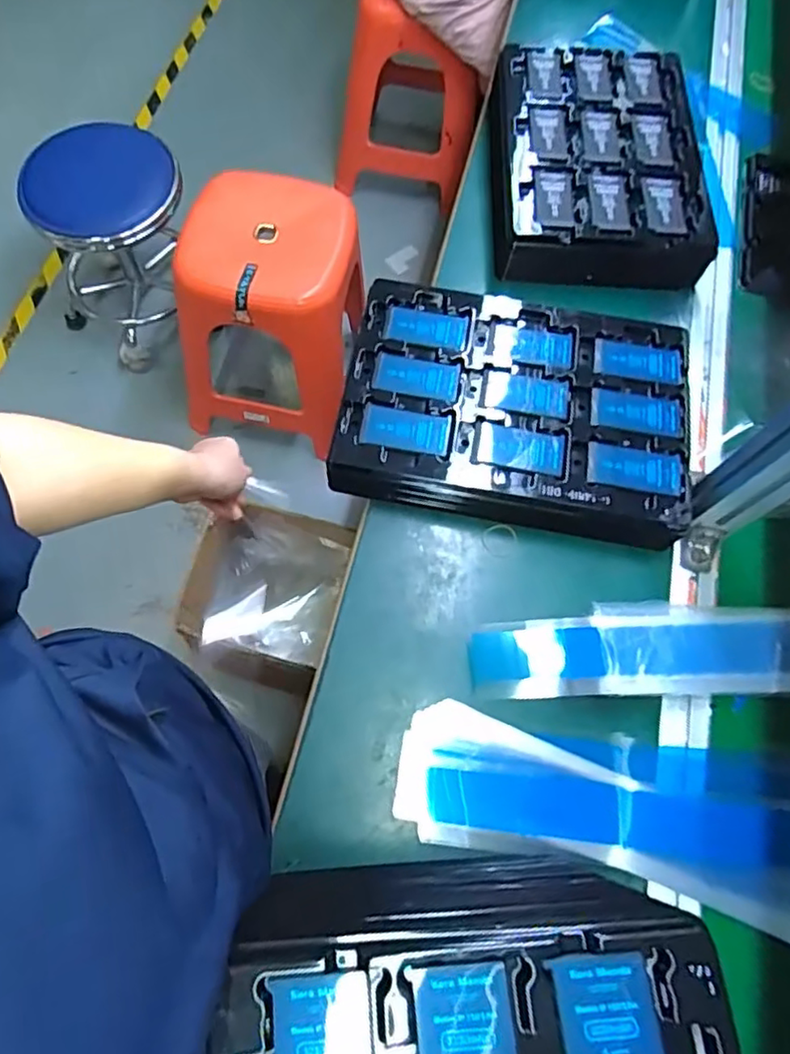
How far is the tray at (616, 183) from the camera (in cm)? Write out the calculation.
Endpoints: (602, 48), (602, 287)
Physical size ≈ 29.4 cm
Size in pixels = 287 − 48 = 239 px
Focal length ≈ 620 px
Distance = focal length × physical size / size in pixels = 620 × 29.4 / 239 = 76.3 cm
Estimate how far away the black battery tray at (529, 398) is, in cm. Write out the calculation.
Endpoints: (345, 383), (689, 443)
Physical size ≈ 35.2 cm
Size in pixels = √((689 − 345)² + (443 − 383)²) = 349 px
Distance = focal length × physical size / size in pixels = 620 × 35.2 / 349 = 62.5 cm
